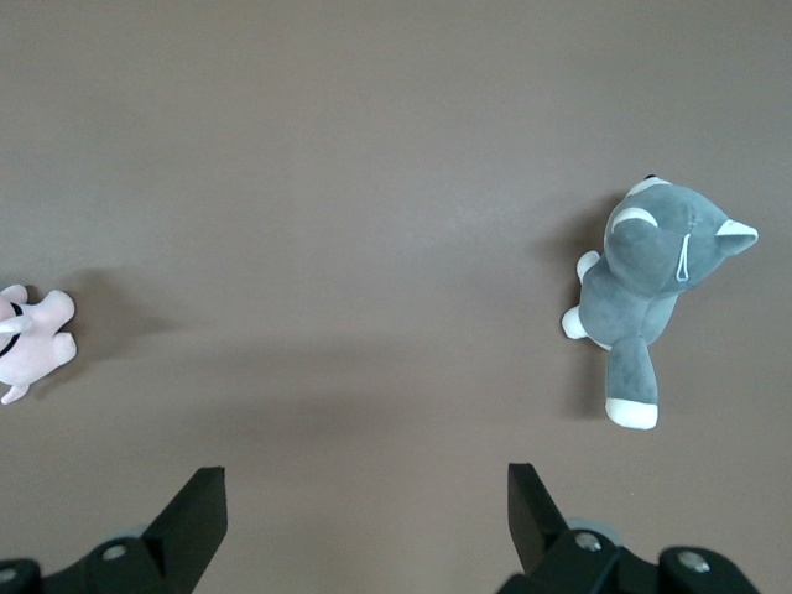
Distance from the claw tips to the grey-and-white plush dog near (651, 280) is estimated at 422 mm.
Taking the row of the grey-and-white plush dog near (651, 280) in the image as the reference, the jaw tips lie below it.
